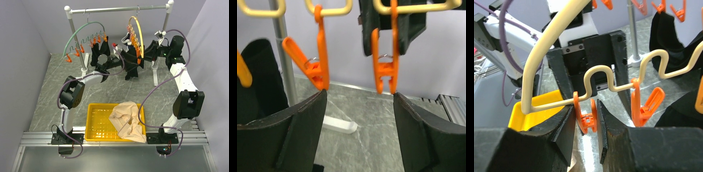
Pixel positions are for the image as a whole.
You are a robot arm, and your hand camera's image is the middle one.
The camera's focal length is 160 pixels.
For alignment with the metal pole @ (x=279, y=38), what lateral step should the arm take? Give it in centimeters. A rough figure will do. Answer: Best guess: 17 centimeters to the left.
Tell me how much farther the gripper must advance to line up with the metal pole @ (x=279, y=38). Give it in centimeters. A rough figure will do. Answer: Roughly 17 centimeters ahead of the tips.
